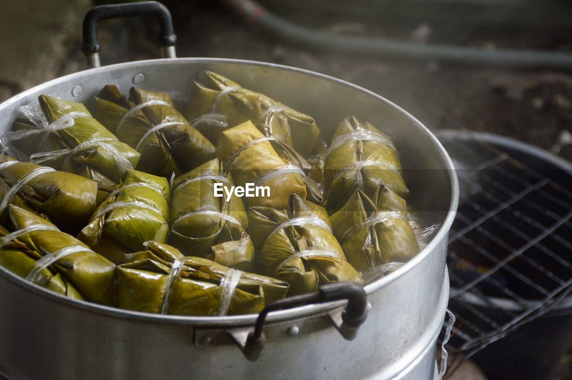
**Question:** Less than 100 centimetres between the lens and the metal pot handle @ (317,297)? Write 1 for yes and 0 for no.
**Answer:** 1

**Question:** From this vantage point, how far off is the yellowish banana leaf wrap @ (190,285)?
**Answer:** 65.9 centimetres.

**Question:** Give the depth of point (144,8) relative to the camera.
**Answer:** 85.7 centimetres.

**Question:** What distance separates point (69,129) from the camera?
**Answer:** 81.5 centimetres.

